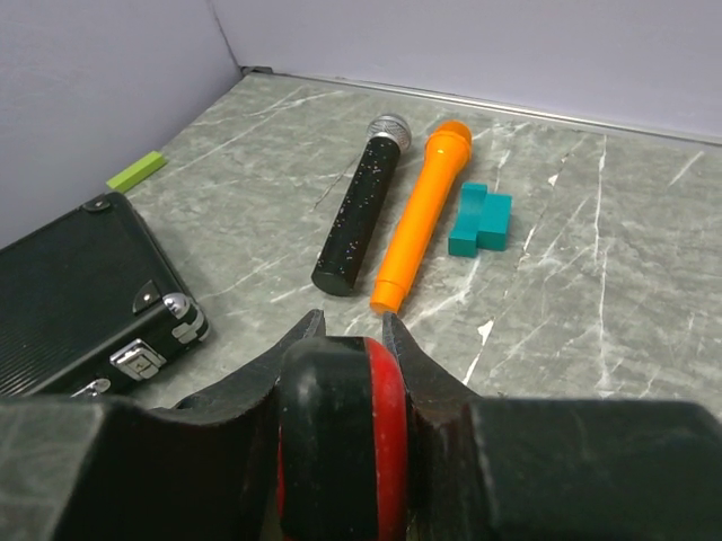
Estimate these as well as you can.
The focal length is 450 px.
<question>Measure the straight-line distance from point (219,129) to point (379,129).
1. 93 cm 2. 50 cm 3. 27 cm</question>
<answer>3</answer>
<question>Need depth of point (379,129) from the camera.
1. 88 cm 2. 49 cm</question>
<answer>2</answer>
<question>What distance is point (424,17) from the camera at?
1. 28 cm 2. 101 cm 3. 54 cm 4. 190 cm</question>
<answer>3</answer>
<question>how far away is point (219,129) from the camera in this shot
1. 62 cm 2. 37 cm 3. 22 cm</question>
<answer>1</answer>
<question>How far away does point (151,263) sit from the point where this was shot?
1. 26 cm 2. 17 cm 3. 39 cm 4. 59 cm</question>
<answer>3</answer>
